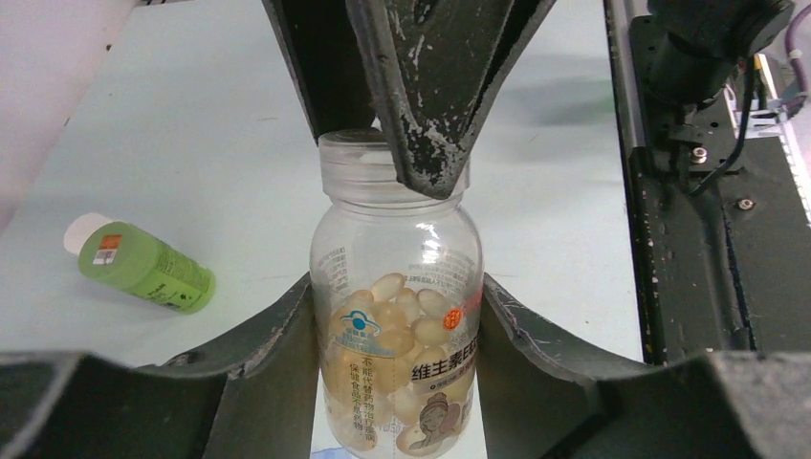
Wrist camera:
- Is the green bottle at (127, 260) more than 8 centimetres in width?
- no
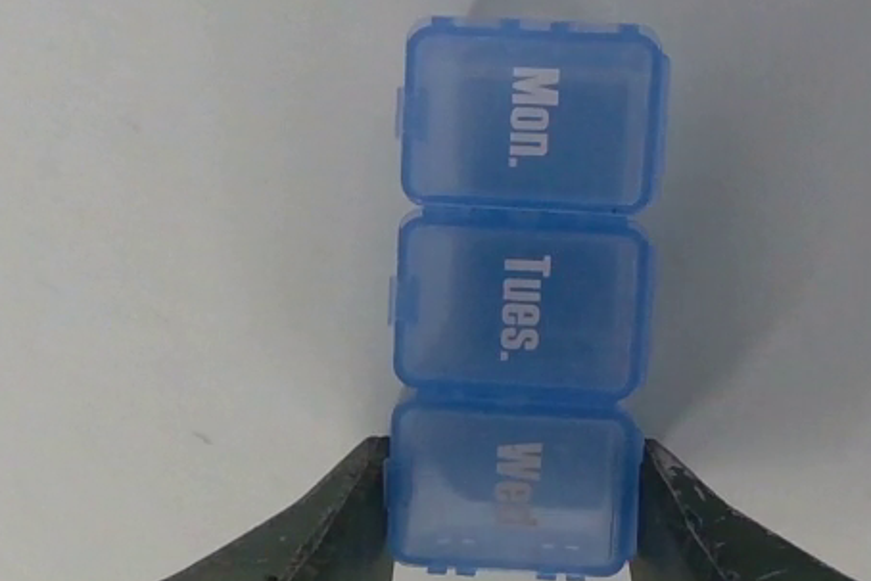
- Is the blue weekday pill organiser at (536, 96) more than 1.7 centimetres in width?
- yes
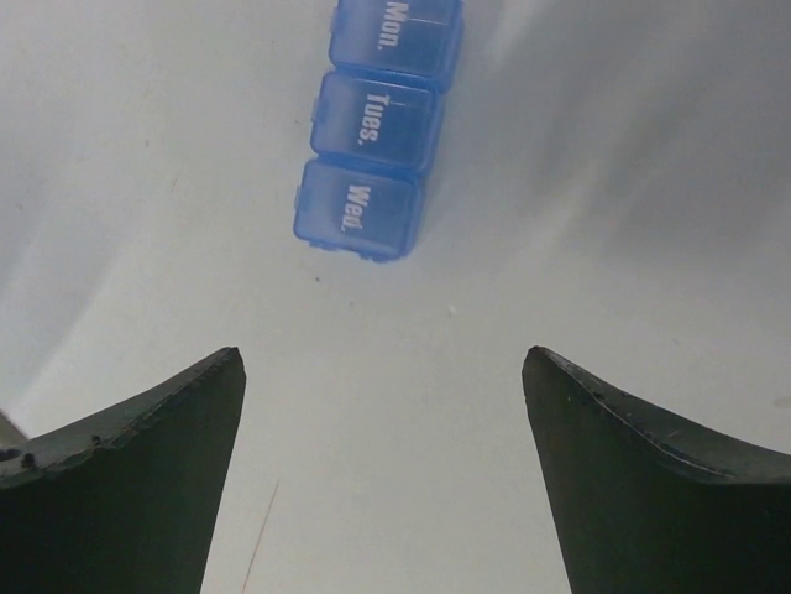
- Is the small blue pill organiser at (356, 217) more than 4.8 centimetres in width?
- no
